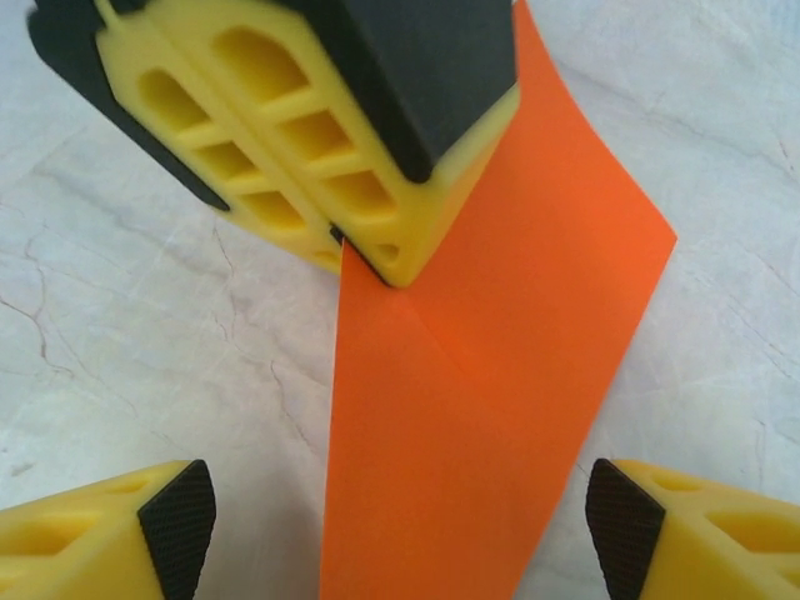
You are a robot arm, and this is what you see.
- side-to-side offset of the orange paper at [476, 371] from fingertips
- Right: 0.8 inches
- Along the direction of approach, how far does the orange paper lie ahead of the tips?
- Roughly 1.5 inches
